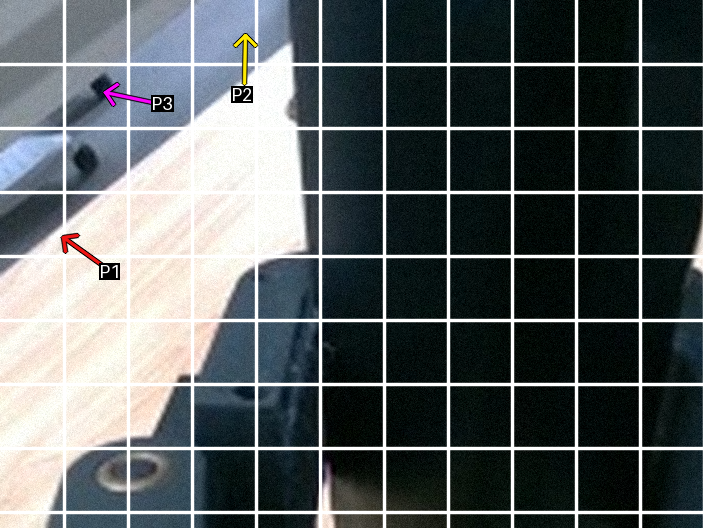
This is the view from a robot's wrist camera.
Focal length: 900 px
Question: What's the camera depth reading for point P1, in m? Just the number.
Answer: 0.56

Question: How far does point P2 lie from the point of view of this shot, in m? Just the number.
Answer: 2.12

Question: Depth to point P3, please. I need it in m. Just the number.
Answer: 2.24

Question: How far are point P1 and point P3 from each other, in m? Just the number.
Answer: 1.79

